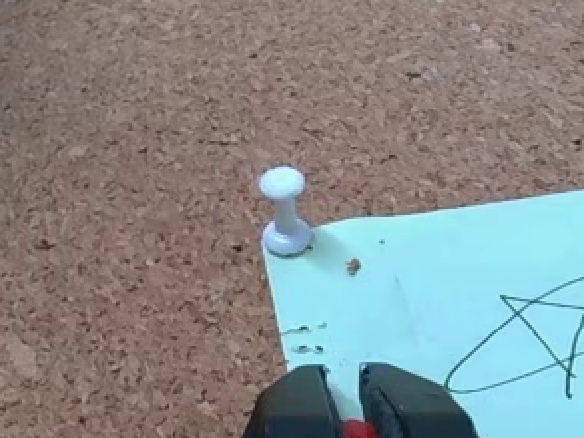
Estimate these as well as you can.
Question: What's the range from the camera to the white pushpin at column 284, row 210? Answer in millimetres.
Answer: ~120 mm.

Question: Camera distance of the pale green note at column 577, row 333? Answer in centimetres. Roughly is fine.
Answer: ~11 cm.

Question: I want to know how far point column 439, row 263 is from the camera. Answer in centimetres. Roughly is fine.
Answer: ~12 cm.

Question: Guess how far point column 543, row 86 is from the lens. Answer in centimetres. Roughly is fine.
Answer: ~16 cm.

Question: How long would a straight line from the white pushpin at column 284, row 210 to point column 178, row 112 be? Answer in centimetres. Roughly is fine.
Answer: ~4 cm.

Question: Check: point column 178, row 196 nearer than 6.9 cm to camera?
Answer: No.

